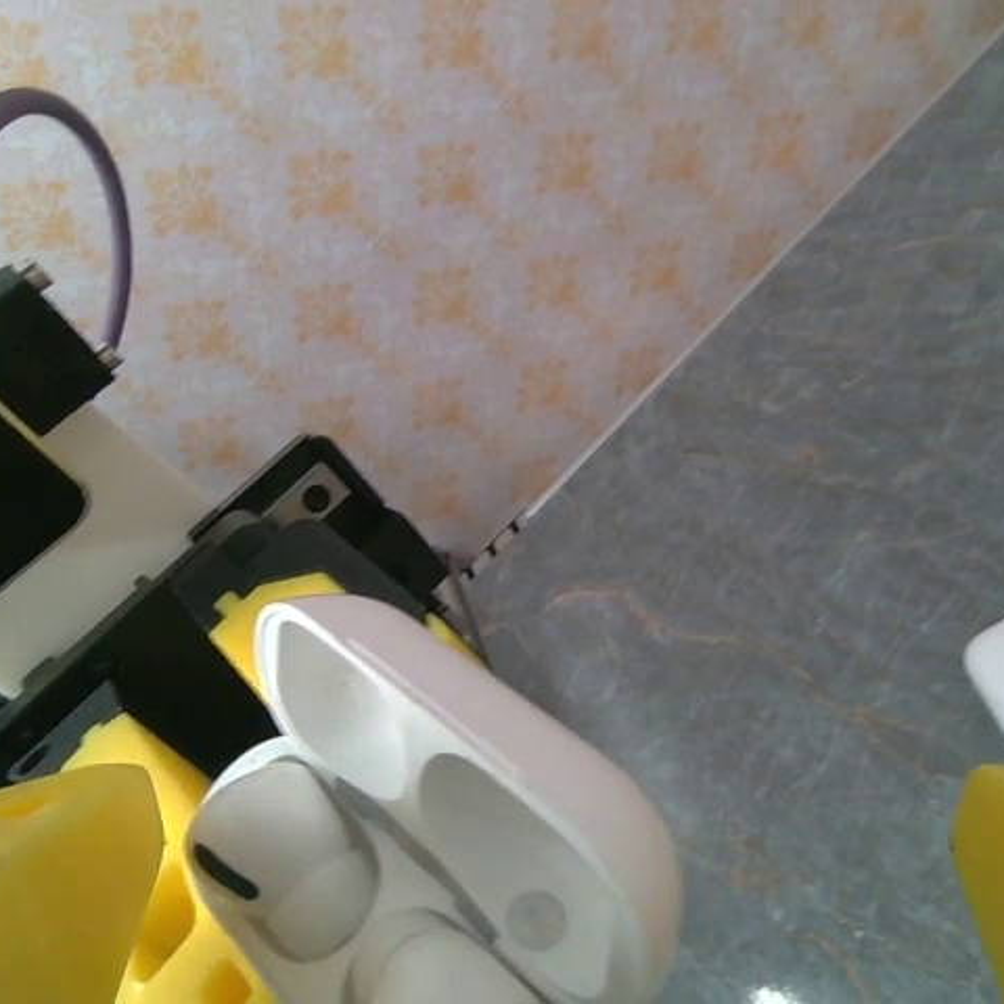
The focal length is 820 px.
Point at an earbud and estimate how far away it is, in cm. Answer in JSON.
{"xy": [275, 848], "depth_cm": 8.7}
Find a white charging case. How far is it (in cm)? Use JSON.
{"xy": [492, 814], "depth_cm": 7.8}
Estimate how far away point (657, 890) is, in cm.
6.9
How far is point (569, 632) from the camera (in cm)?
58.8
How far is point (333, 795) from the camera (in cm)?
9.2
